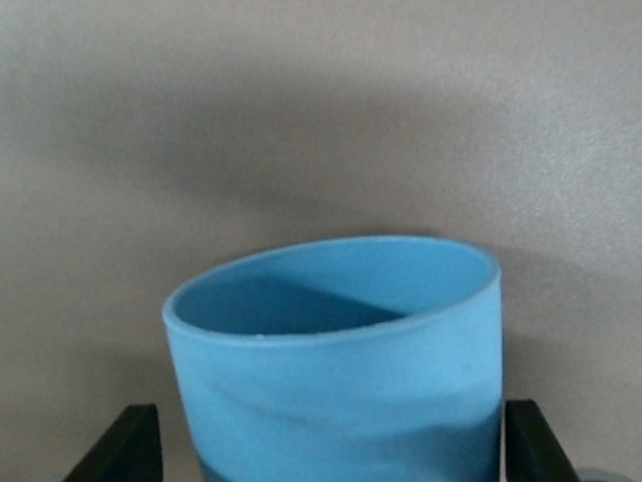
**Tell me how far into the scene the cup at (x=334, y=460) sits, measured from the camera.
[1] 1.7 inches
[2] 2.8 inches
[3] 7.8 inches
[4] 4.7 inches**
[4]

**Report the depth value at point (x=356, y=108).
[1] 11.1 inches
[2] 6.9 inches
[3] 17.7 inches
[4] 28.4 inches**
[2]

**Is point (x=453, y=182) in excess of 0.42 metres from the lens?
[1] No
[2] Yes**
[1]

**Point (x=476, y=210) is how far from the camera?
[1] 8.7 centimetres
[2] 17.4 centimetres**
[2]

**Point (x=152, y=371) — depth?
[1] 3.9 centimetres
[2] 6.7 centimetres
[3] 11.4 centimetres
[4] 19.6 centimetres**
[4]

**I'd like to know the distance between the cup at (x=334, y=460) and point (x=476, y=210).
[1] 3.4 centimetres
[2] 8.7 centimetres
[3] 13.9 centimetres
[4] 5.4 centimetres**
[2]

